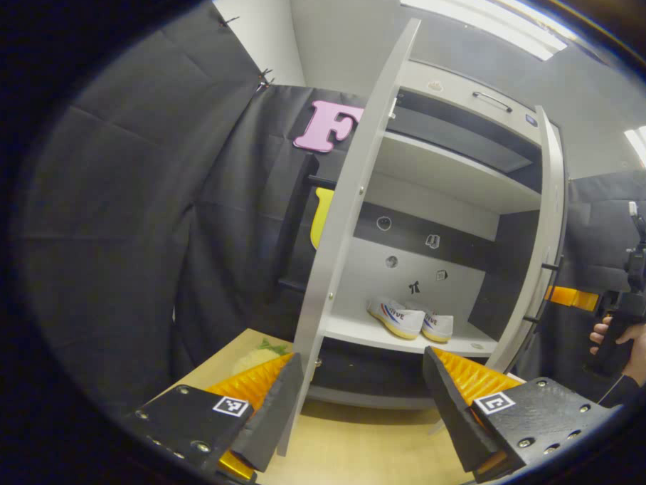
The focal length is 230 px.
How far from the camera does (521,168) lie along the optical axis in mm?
520

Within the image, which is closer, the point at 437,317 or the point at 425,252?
the point at 437,317

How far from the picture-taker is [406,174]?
624 millimetres

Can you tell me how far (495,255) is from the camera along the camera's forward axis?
2.051 feet

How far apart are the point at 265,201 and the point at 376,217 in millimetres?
545

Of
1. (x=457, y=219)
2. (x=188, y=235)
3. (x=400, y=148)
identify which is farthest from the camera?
(x=188, y=235)

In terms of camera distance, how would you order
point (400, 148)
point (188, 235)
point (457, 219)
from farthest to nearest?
point (188, 235) > point (457, 219) > point (400, 148)

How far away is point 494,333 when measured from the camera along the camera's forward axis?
1.613 ft

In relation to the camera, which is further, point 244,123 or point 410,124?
point 244,123

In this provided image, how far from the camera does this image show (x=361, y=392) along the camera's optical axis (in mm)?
488

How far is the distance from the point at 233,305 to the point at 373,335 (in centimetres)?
76.5

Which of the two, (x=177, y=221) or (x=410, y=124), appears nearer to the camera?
(x=410, y=124)

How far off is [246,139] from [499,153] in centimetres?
111.0

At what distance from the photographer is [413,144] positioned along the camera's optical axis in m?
0.420

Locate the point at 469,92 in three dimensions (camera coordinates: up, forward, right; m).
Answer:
(0.446, 0.364, 0.351)

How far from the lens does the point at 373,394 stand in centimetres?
47.7

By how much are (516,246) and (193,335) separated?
1.478 m

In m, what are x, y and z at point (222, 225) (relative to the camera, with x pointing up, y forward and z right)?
(0.088, 0.986, -0.473)

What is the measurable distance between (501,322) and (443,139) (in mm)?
681

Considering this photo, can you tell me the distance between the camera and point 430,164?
489 mm

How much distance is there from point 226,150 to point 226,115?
23.0cm

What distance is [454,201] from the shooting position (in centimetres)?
67.2

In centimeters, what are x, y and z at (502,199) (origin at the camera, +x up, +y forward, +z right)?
(14.8, 50.5, 52.2)
